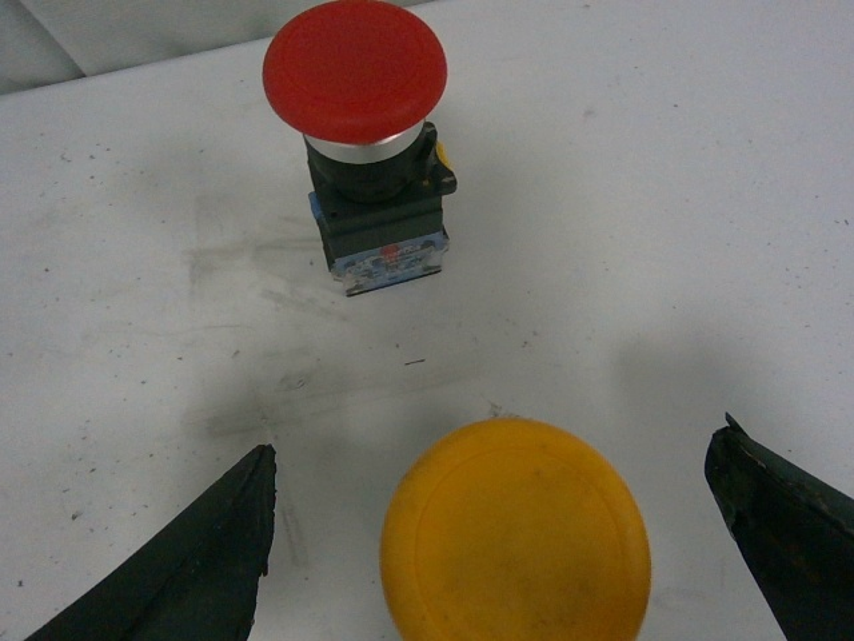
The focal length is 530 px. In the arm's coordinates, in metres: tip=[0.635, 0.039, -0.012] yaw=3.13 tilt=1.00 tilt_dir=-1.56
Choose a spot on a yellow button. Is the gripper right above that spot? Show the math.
Yellow button: pixel (517, 528)
Where the gripper would land: (469, 446)
Offset right in the image ≈ 0.005 m
Offset up in the image ≈ -0.017 m
Image right, in the arm's axes = (cos(yaw), sin(yaw)) = (cos(3.13), sin(3.13)) = (-1.000, 0.012)
Image up, in the arm's axes = (-sin(yaw), cos(yaw)) = (-0.012, -1.000)
Move = offset right × image right + offset up × image up = 0.005 × (-1.000, 0.012) + (-0.017) × (-0.012, -1.000) = (-0.005, 0.017) m
Target = tip + move = (0.635, 0.039) + (-0.005, 0.017) = (0.630, 0.056) m
Distance to move = √((-0.005)² + 0.017²) = 0.018 m
Lined up (within 0.02 m)? 0.018 < 0.02, so yes
